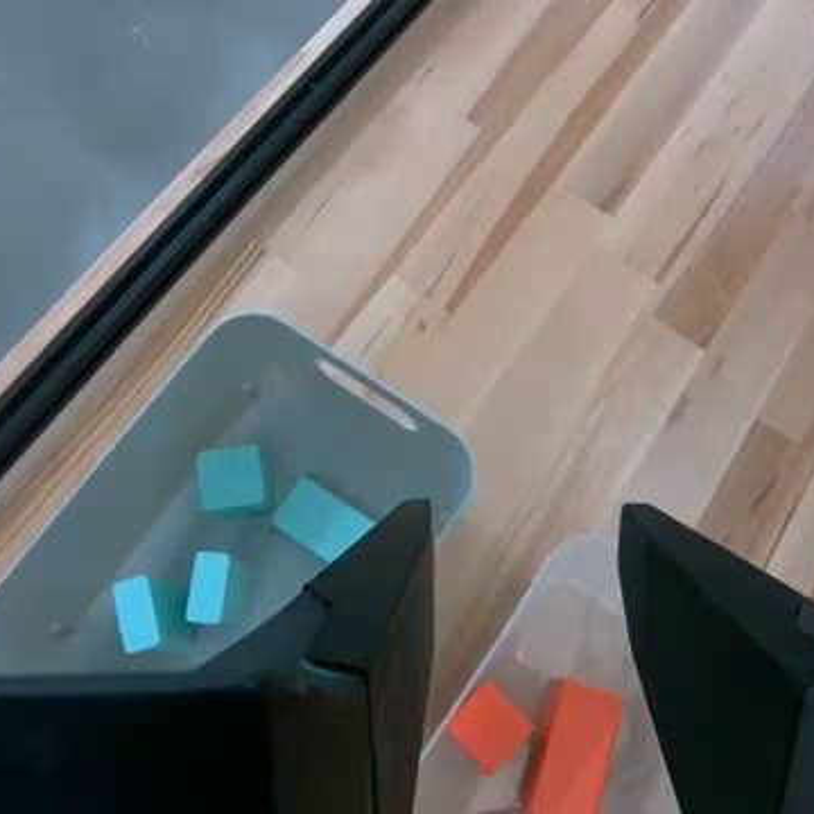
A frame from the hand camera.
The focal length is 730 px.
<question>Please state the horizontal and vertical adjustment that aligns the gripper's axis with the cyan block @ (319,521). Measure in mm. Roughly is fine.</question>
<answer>left by 93 millimeters / down by 122 millimeters</answer>
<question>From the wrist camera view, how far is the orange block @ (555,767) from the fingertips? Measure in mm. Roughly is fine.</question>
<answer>~261 millimeters</answer>
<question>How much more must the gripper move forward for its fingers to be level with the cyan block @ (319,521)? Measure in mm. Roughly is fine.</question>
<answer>~232 millimeters</answer>
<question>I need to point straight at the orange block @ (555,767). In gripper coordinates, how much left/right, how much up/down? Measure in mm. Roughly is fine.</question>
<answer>right by 22 millimeters / down by 206 millimeters</answer>
